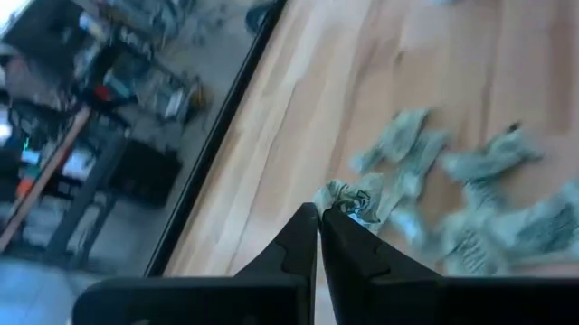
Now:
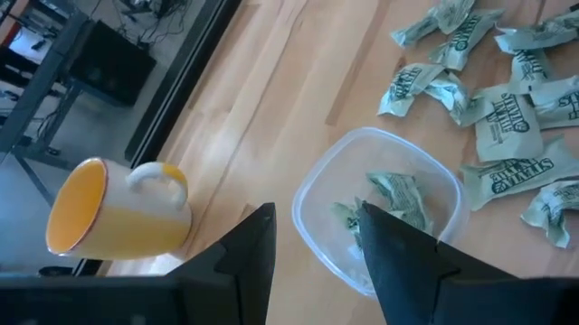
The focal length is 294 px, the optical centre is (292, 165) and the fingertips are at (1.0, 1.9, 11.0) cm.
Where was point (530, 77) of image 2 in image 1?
[484, 207]
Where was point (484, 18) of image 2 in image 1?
[430, 142]
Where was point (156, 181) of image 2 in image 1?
out of view
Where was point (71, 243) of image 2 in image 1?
out of view
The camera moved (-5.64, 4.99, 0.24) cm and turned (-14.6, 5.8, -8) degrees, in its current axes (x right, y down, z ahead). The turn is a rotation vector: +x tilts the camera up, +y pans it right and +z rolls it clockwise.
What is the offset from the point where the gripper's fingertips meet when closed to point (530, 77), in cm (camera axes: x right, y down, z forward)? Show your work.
Same point in image 1: (484, 207)
Lens distortion: small
Corrected for the turn = (484, 207) rotated by (14.6, -5.8, 8) degrees = (440, 154)
Disparity in x = 440 - 530 = -90 px
Pixels from centre = 440 - 292 = 148 px
Depth = (focal length · move right - pixels from centre · move ahead) / disparity = (294 · (-5.64) - 148 · 0.24) / (-90) = (-1658.16 - 35.52) / (-90) = -1693.68 / (-90) = 18.8 cm
Right of the camera ≈ 15.4 cm
Down from the camera ≈ -5.7 cm
From the fingertips = (right, down, depth) - fingertips = (15.4, -5.7, 18.8) - (1.0, 1.9, 11.0) = (14.4, -7.6, 7.8) cm
Between the fingers? no
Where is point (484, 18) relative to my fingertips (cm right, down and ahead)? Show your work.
Same point in image 1: (430, 142)
Lens distortion: small
Corrected for the turn = (430, 142) rotated by (14.6, -5.8, 8) degrees = (407, 84)
Disparity in x = 407 - 484 = -77 px
Pixels from centre = 407 - 292 = 115 px
Depth = (focal length · move right - pixels from centre · move ahead) / disparity = (294 · (-5.64) - 115 · 0.24) / (-77) = (-1658.16 - 27.6) / (-77) = -1685.76 / (-77) = 21.9 cm
Right of the camera ≈ 14.5 cm
Down from the camera ≈ -11.1 cm
From the fingertips = (right, down, depth) - fingertips = (14.5, -11.1, 21.9) - (1.0, 1.9, 11.0) = (13.5, -13.0, 10.9) cm
Between the fingers? no
